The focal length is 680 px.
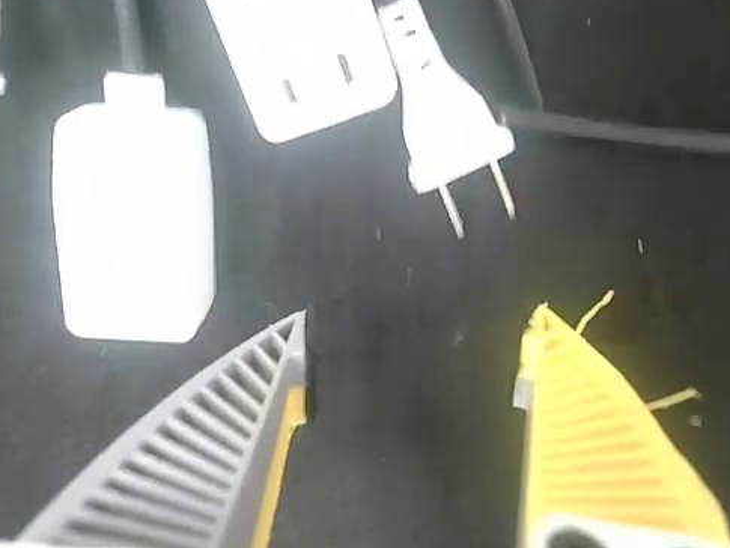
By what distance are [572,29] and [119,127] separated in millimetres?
97

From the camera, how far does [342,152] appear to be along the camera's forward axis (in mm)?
155

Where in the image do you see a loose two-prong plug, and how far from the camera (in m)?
(446, 134), 0.145 m

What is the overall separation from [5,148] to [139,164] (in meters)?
0.038

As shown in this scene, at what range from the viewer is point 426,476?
7.58 inches

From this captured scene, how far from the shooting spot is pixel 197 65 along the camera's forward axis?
0.146 metres

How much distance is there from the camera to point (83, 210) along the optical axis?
140 millimetres

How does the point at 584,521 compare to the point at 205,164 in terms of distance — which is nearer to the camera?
the point at 584,521

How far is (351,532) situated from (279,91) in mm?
128

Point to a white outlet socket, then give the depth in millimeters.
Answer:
[285, 8], 131 millimeters

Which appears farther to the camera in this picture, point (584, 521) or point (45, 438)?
point (45, 438)

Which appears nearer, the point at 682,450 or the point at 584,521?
the point at 584,521

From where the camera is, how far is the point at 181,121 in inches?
5.56

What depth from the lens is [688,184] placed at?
0.159 meters

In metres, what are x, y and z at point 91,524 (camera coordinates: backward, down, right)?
(-0.082, 0.029, -0.032)

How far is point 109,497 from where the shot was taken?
0.280 feet

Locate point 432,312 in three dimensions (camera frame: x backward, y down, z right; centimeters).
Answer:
(-17.2, 1.0, 1.7)

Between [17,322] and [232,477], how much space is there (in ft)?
0.353

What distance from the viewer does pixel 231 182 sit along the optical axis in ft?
0.519
